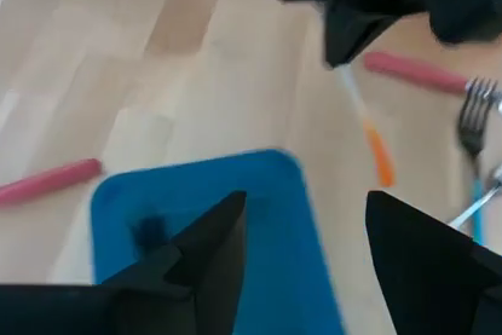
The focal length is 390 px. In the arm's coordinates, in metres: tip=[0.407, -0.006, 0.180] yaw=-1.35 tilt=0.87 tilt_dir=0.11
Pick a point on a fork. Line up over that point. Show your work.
Fork: pixel (477, 105)
Going straight down, the gripper lands at: (252, 296)
Offset right in the picture ≈ 0.206 m
Offset up in the picture ≈ 0.166 m
Picture right, in the arm's axes = (cos(yaw), sin(yaw)) = (cos(-1.35), sin(-1.35)) = (0.219, -0.976)
Picture up, in the arm's axes = (-sin(yaw), cos(yaw)) = (0.976, 0.219)
Move = offset right × picture right + offset up × picture up = 0.206 × (0.219, -0.976) + 0.166 × (0.976, 0.219) = (0.207, -0.165) m
Target = tip + move = (0.407, -0.006) + (0.207, -0.165) = (0.614, -0.171) m
Distance to move = √(0.207² + (-0.165)²) = 0.265 m
Lined up already (within 0.02 m)? 0.265 ≥ 0.02, so no
